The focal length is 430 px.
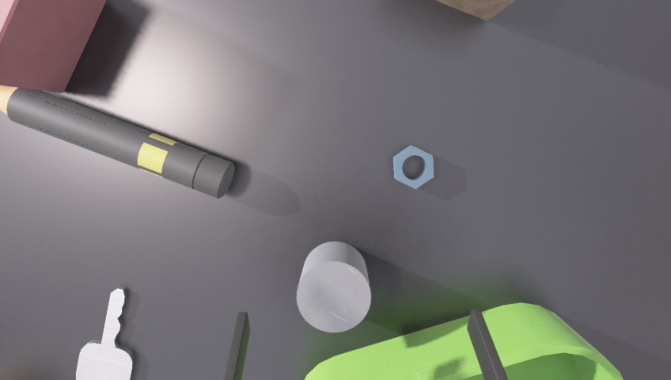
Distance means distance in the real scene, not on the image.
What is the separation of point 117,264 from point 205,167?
2.73 inches

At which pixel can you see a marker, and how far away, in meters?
[117, 140], 0.176 meters

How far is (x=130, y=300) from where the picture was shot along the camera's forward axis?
8.02 inches

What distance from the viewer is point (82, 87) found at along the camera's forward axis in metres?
0.190

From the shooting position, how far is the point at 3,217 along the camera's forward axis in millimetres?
199

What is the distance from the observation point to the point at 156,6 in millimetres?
184

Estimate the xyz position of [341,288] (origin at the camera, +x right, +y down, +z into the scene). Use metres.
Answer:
(0.002, 0.039, 0.170)

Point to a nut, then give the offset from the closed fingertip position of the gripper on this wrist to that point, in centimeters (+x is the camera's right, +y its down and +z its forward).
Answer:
(422, 176), offset (3.0, -4.7, 5.1)

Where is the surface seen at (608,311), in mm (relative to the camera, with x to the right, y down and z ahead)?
(128, 57, 201)

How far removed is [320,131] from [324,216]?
0.039 m

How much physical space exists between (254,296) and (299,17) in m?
0.127

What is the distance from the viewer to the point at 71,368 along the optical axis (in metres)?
0.209

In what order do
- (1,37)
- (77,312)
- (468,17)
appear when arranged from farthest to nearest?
(77,312) > (468,17) > (1,37)

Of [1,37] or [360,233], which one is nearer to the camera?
[1,37]

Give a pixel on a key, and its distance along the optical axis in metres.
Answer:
(108,350), 0.204 metres

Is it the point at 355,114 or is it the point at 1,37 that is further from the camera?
the point at 355,114

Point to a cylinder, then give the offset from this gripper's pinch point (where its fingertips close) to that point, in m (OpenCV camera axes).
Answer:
[334,287], offset (-0.008, -0.002, 0.036)

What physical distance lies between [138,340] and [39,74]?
126 millimetres

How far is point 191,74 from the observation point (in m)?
0.188

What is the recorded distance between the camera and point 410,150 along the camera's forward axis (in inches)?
7.19

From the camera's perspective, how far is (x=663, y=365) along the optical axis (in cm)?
20.4
